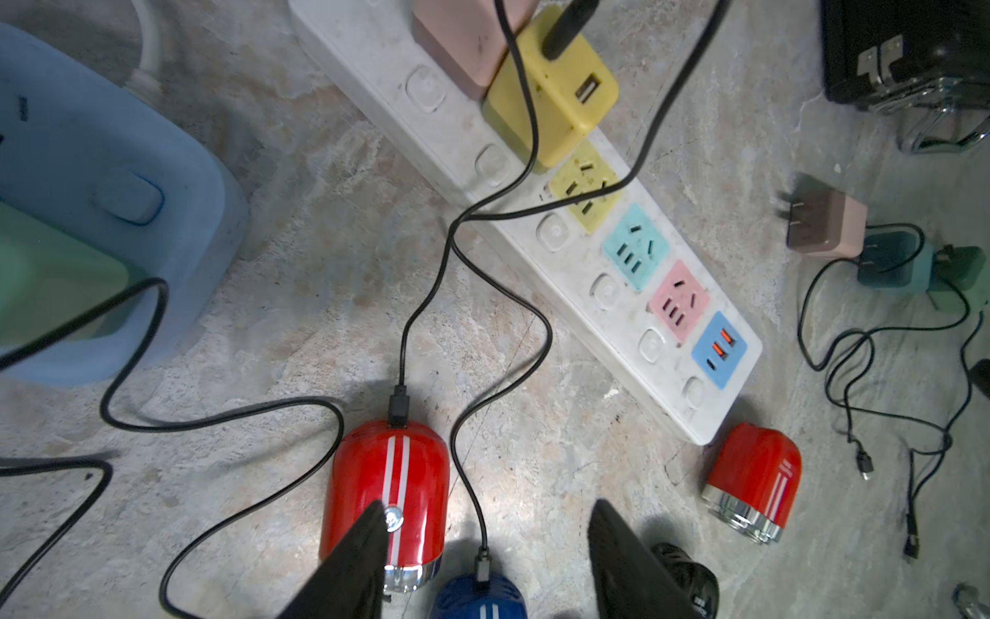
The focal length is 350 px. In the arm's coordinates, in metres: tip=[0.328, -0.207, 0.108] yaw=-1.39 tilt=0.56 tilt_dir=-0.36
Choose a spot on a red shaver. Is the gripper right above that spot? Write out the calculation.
Red shaver: at (389, 471)
Going straight down, the gripper lands at: (433, 414)
Gap right in the picture: about -0.024 m
Gap up in the picture: about -0.013 m
Picture right, in the arm's axes = (cos(yaw), sin(yaw)) = (cos(-1.39), sin(-1.39)) = (0.180, -0.984)
Picture up, in the arm's axes = (-sin(yaw), cos(yaw)) = (0.984, 0.180)
Move = gap right * picture right + gap up * picture up = -0.024 * (0.180, -0.984) + (-0.013) * (0.984, 0.180) = (-0.017, 0.021) m
Target = tip + move = (0.328, -0.207) + (-0.017, 0.021) = (0.311, -0.186) m
Distance to move = sqrt((-0.017)^2 + 0.021^2) = 0.027 m
Lined up (within 0.02 m)? 0.027 >= 0.02, so no
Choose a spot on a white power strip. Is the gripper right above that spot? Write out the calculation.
White power strip: at (428, 123)
Going straight down, the gripper lands at: (433, 414)
Gap right in the picture: about -0.007 m
Gap up in the picture: about 0.130 m
Picture right, in the arm's axes = (cos(yaw), sin(yaw)) = (cos(-1.39), sin(-1.39)) = (0.180, -0.984)
Picture up, in the arm's axes = (-sin(yaw), cos(yaw)) = (0.984, 0.180)
Move = gap right * picture right + gap up * picture up = -0.007 * (0.180, -0.984) + 0.130 * (0.984, 0.180) = (0.127, 0.030) m
Target = tip + move = (0.328, -0.207) + (0.127, 0.030) = (0.455, -0.177) m
Distance to move = sqrt(0.127^2 + 0.030^2) = 0.130 m
Lined up (within 0.02 m)? 0.130 >= 0.02, so no
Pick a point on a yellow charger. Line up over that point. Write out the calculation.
Yellow charger: at (551, 92)
Going straight down, the gripper lands at: (433, 414)
Gap right in the picture: about 0.031 m
Gap up in the picture: about 0.125 m
Picture right, in the arm's axes = (cos(yaw), sin(yaw)) = (cos(-1.39), sin(-1.39)) = (0.180, -0.984)
Picture up, in the arm's axes = (-sin(yaw), cos(yaw)) = (0.984, 0.180)
Move = gap right * picture right + gap up * picture up = 0.031 * (0.180, -0.984) + 0.125 * (0.984, 0.180) = (0.129, -0.008) m
Target = tip + move = (0.328, -0.207) + (0.129, -0.008) = (0.457, -0.215) m
Distance to move = sqrt(0.129^2 + (-0.008)^2) = 0.129 m
Already lined up (within 0.02 m)? 0.129 >= 0.02, so no
